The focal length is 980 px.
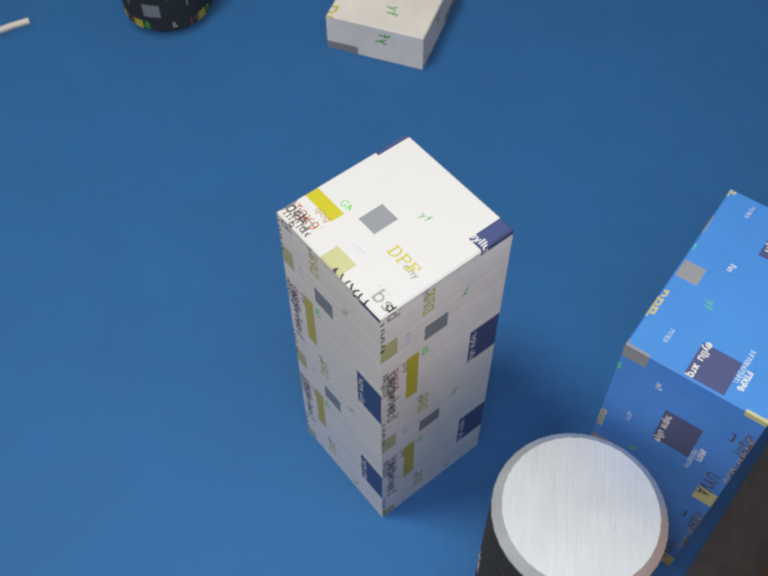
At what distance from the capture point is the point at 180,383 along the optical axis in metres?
0.57

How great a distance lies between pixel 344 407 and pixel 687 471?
6.24 inches

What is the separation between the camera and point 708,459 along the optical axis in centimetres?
41.5

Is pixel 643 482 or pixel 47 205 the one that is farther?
pixel 47 205

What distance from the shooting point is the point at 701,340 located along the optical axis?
1.293 feet

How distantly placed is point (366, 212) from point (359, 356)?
6.0 cm

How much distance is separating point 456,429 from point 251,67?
0.35 m

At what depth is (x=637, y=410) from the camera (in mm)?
422

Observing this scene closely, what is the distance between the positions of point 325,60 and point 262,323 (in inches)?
9.13

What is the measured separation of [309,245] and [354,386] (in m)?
0.08

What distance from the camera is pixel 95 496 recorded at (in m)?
0.53

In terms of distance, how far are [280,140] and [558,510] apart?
363 millimetres

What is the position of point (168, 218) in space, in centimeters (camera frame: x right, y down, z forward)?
(-14.0, -4.5, 64.1)

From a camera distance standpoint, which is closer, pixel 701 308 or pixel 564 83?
pixel 701 308

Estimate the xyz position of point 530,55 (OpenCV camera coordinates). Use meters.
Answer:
(0.108, -0.172, 0.729)

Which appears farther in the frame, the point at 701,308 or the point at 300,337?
the point at 300,337

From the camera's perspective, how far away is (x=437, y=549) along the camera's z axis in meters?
0.51

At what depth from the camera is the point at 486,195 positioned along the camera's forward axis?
651 mm

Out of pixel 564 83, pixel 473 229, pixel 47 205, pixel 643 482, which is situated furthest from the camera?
pixel 564 83

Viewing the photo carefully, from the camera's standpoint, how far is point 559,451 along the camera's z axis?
0.42 m

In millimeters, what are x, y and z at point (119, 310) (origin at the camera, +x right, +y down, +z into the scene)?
(-161, 14, 600)

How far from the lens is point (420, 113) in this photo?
69.4 cm

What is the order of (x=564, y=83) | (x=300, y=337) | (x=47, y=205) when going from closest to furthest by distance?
(x=300, y=337)
(x=47, y=205)
(x=564, y=83)
